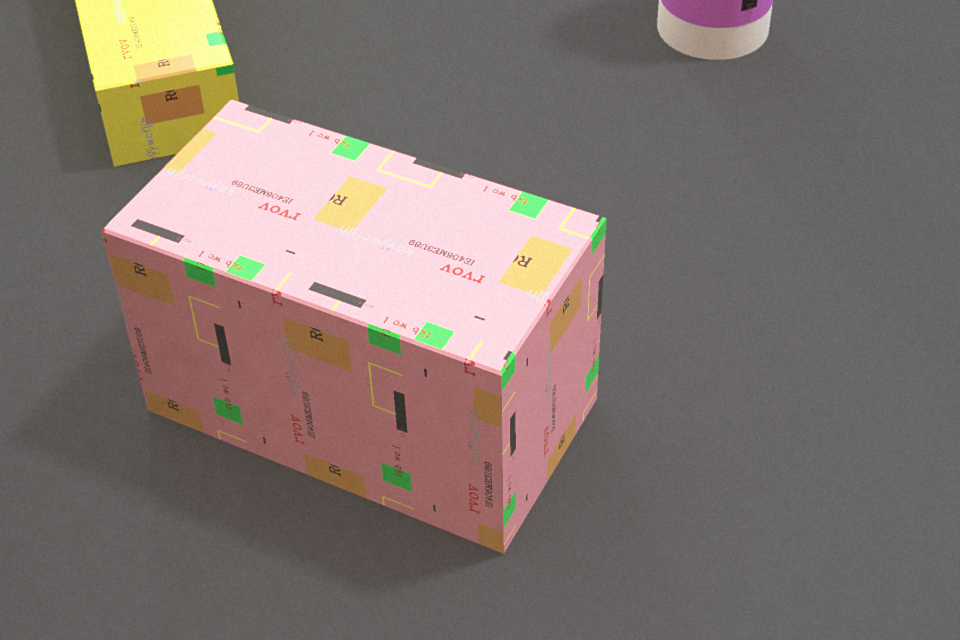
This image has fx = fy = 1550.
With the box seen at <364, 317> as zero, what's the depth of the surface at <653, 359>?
Roughly 9.3 centimetres farther from the camera.
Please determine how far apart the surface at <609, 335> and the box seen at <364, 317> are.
12.5 centimetres or so.
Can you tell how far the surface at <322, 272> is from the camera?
It's roughly 41.7 centimetres from the lens.
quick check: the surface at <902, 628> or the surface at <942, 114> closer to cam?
It looks like the surface at <902, 628> is nearer.
